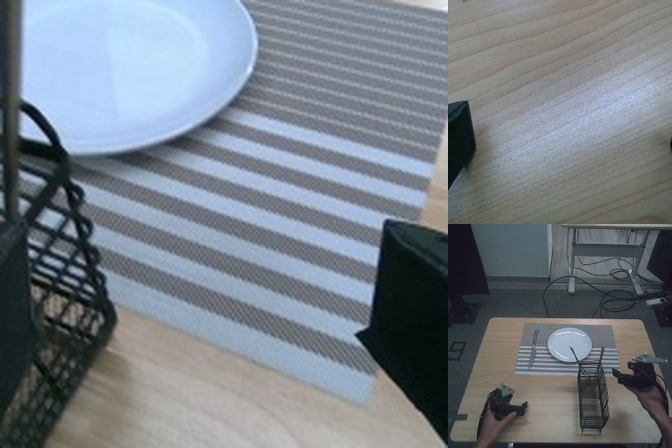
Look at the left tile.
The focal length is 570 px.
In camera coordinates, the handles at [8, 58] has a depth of 12.6 centimeters.
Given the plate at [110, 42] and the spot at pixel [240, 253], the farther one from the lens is the plate at [110, 42].
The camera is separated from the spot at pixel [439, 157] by 33.5 centimeters.
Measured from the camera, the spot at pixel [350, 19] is 41.2 centimeters away.
